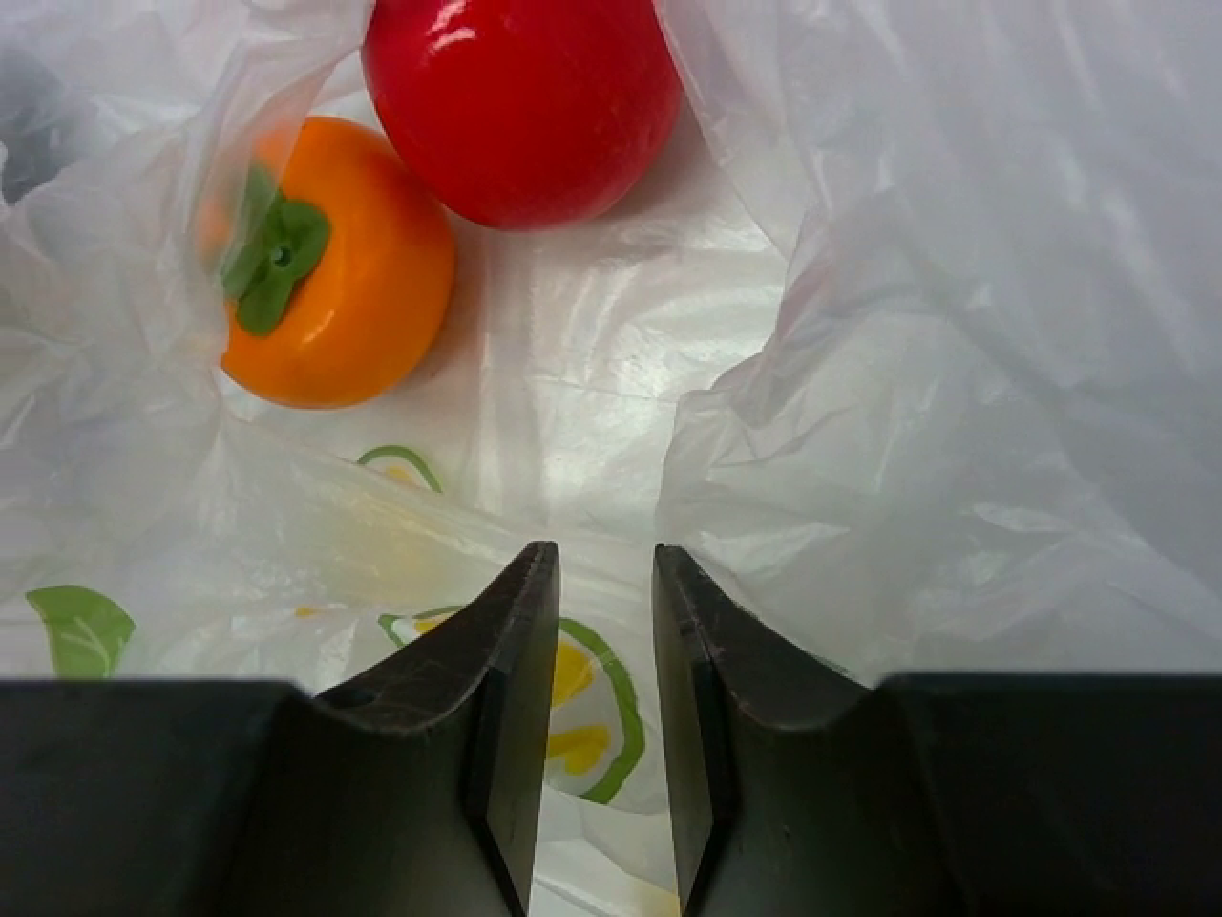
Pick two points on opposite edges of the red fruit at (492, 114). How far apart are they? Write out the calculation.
True span ≈ 7.4 cm
Edges: (379, 114), (676, 114)
Span in the image = 676 − 379 = 297 px
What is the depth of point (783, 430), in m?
0.201
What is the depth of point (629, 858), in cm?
20.8
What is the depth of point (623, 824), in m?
0.210
